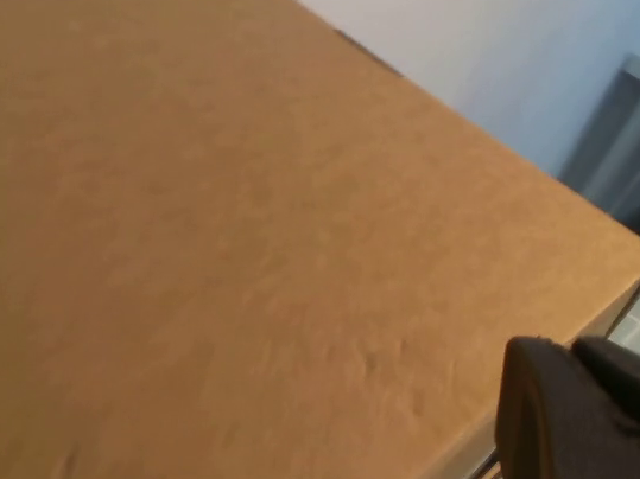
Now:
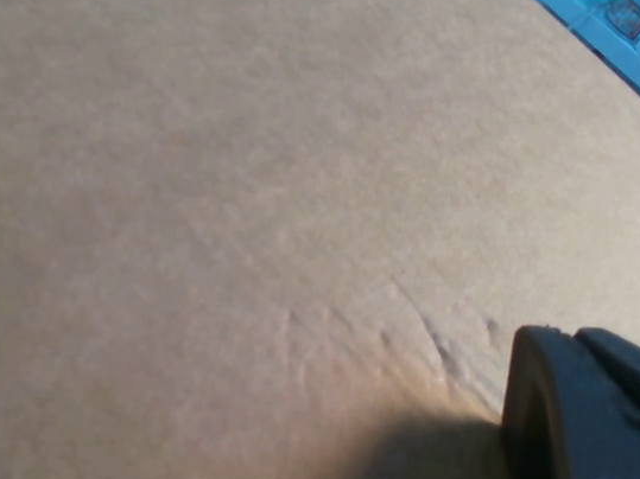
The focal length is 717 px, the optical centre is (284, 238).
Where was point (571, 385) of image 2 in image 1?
on the gripper
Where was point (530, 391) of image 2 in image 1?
on the gripper
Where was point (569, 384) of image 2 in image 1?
on the gripper
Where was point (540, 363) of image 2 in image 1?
on the gripper
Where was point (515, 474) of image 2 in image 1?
on the gripper
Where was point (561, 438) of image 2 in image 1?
on the gripper
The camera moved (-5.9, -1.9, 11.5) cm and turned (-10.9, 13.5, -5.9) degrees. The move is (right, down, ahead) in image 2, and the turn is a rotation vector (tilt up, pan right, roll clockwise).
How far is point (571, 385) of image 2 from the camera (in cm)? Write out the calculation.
In image 1: it moves with the camera, so can't triangulate
Depth by eye ≈ 9.6 cm
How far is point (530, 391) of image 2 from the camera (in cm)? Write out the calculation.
In image 1: it moves with the camera, so can't triangulate
Depth by eye ≈ 10.1 cm
